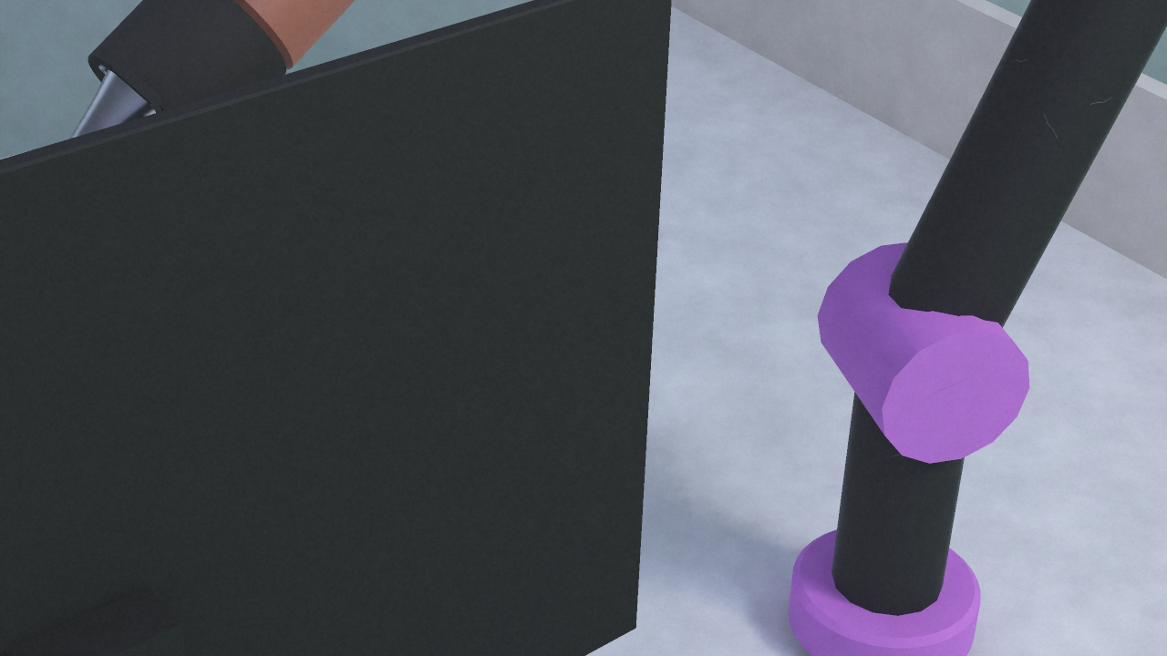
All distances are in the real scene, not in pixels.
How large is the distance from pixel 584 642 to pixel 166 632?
0.865 feet

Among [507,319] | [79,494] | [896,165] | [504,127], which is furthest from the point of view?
[896,165]

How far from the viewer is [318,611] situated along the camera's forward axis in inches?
30.18

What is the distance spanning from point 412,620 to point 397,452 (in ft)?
0.298

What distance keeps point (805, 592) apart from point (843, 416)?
8.94 inches

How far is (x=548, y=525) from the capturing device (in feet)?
2.747

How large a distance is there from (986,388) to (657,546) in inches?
10.57

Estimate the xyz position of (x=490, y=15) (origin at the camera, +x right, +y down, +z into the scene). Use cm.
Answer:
(-3.3, -11.3, 69.2)

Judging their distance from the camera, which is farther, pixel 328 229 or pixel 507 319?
pixel 507 319

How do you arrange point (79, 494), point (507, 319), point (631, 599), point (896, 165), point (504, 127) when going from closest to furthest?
point (79, 494) → point (504, 127) → point (507, 319) → point (631, 599) → point (896, 165)

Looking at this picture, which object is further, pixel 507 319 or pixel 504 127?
pixel 507 319

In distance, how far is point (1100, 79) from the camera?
0.904 meters

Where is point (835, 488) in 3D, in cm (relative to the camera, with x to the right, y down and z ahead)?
(15.9, 10.2, 121.6)

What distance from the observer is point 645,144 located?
76.7cm

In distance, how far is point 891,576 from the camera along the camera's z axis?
105.0cm

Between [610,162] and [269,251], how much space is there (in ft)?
0.511

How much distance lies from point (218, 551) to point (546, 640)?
0.207m

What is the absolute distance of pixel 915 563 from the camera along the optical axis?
1.046 m

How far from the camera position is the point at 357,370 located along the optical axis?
72.1cm

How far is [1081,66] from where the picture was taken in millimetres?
901

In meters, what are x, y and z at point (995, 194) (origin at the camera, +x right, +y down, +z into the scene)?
(0.200, -0.065, 0.934)

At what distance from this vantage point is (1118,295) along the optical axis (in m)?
1.420
